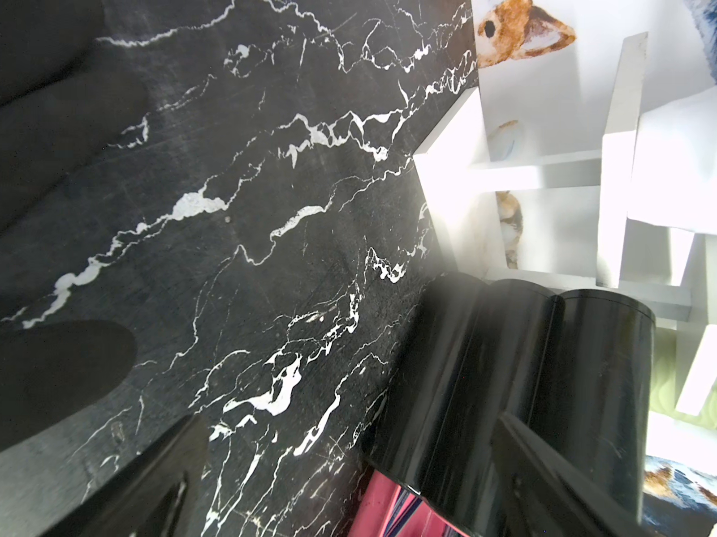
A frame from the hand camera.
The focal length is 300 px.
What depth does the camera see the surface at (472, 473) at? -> The depth is 22.3 centimetres.
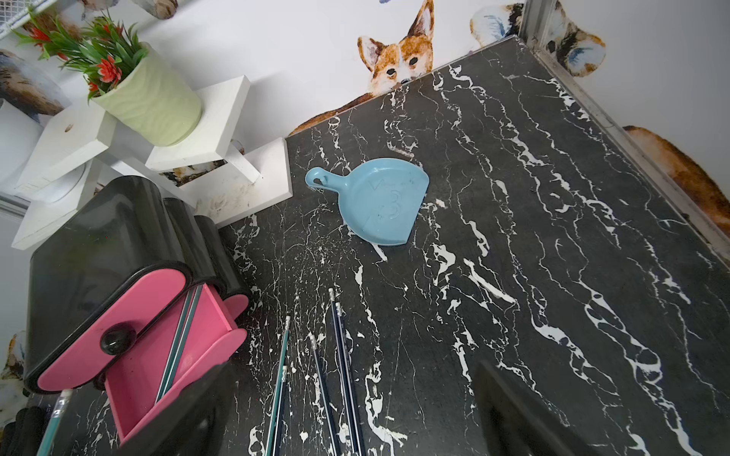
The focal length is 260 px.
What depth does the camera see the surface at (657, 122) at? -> The depth is 34.6 centimetres.
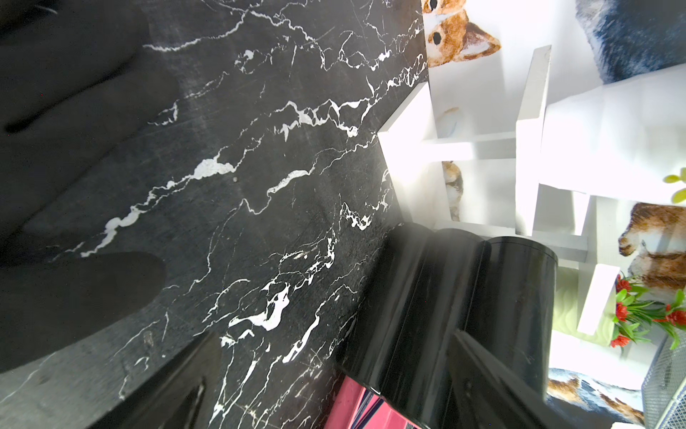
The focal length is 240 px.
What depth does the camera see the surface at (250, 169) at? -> The depth is 18.7 centimetres.
